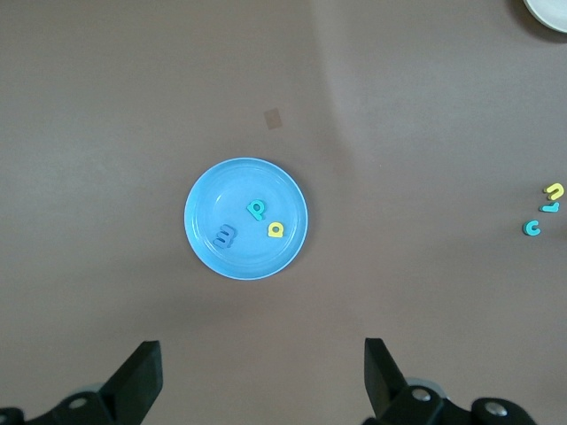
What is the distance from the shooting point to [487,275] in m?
0.579

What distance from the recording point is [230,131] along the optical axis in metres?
0.557

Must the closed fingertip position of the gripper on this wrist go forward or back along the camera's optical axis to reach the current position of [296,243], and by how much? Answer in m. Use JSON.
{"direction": "forward", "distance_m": 0.397}

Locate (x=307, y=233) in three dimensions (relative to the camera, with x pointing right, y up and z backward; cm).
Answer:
(3.6, -2.8, -57.5)

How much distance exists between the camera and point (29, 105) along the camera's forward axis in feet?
1.825

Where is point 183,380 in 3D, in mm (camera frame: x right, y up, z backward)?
(-183, -294, -611)

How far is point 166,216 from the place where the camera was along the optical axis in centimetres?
57.5

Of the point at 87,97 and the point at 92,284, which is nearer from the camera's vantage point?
the point at 87,97

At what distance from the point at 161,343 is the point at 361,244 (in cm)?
38.9

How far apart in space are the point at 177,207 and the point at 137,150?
11.4 cm

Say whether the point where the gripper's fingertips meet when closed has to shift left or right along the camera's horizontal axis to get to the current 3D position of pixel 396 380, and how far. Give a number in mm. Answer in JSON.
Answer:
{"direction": "right", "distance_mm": 47}

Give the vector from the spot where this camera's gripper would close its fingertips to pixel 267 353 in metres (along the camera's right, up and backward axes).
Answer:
(-0.023, -0.179, -0.437)

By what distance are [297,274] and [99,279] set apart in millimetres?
342

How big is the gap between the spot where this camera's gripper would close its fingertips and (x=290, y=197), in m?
0.407

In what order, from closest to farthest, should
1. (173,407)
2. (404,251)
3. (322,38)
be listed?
(322,38) < (404,251) < (173,407)

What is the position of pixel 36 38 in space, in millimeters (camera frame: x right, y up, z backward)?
(-397, 283, -543)

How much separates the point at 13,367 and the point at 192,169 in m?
0.486

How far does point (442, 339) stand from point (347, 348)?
16.6 centimetres

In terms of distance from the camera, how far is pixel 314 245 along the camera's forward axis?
57.7cm

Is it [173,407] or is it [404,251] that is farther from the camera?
[173,407]

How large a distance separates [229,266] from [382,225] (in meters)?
0.262

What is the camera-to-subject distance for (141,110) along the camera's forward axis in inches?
21.83

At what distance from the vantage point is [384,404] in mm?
120

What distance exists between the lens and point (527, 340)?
592mm

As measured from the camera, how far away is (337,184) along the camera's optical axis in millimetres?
565

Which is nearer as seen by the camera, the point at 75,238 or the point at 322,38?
the point at 322,38

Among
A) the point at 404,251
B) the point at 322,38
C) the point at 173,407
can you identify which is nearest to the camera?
the point at 322,38
